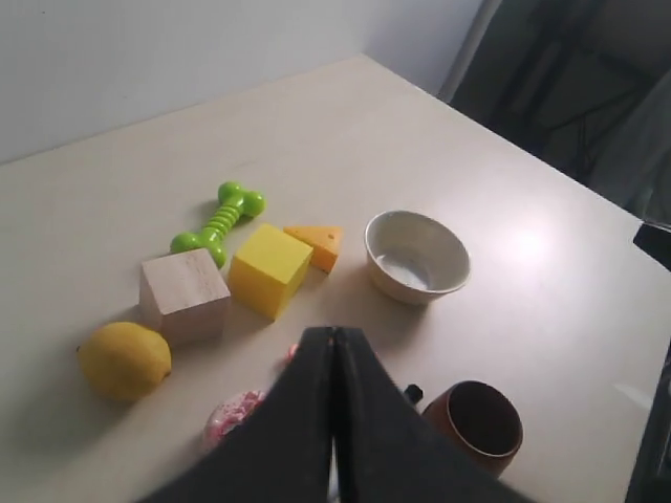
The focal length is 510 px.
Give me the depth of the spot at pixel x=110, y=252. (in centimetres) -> Roughly 53.4 centimetres from the viewpoint.
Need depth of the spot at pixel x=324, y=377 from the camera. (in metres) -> It's roughly 0.092 metres from the lens.
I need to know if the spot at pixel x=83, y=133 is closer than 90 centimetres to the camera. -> Yes
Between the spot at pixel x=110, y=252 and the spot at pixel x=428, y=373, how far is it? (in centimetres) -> I'd say 34.7 centimetres.
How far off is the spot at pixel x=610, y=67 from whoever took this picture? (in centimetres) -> Around 212.9 centimetres.
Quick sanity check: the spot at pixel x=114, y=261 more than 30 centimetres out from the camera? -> Yes
